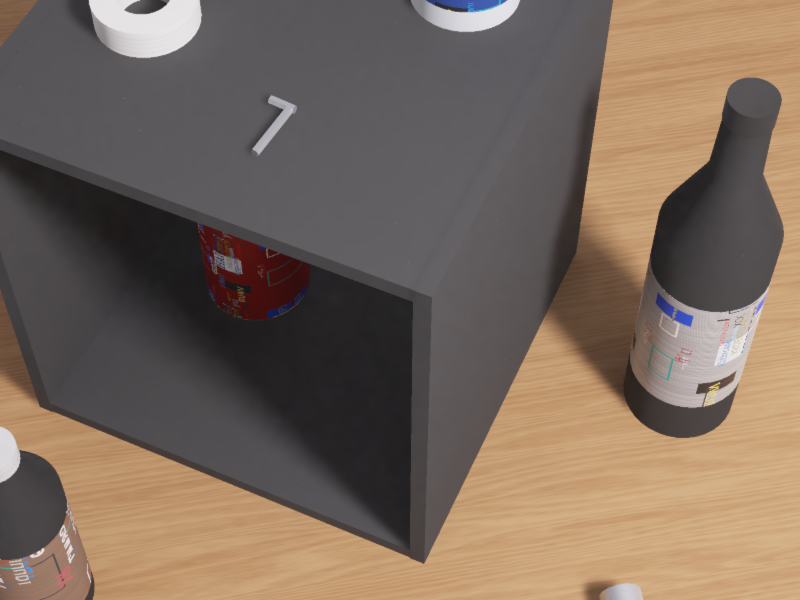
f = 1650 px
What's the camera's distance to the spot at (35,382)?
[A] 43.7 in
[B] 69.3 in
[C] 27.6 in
[A] 43.7 in
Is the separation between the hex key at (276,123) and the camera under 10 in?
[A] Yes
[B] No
[B] No
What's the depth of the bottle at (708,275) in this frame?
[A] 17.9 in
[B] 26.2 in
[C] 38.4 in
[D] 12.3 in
[C] 38.4 in
